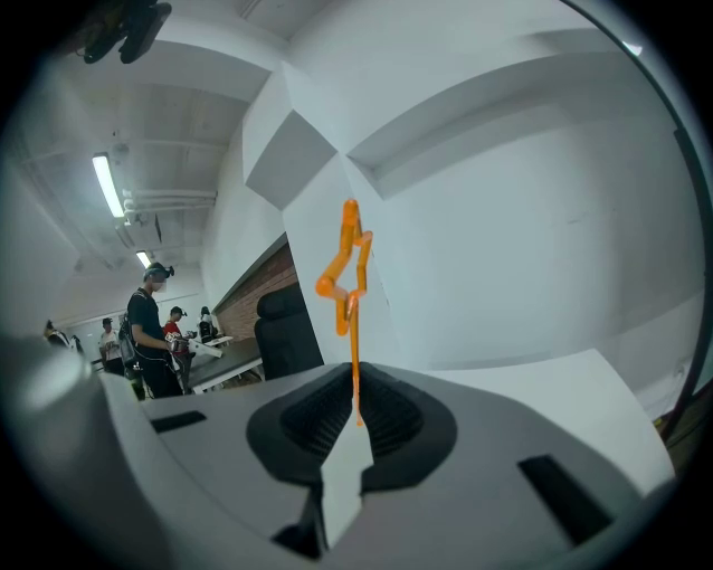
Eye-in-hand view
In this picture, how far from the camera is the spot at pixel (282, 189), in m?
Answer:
I'd say 0.613m.
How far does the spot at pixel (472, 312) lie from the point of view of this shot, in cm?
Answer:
Around 48.1cm.
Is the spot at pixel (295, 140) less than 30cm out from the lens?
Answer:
No
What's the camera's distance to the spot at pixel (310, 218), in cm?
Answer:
60.3cm, roughly.
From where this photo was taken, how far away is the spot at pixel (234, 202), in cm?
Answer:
Depth: 132.8cm.
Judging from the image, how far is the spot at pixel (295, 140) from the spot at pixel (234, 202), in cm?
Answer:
Straight line: 136.7cm.
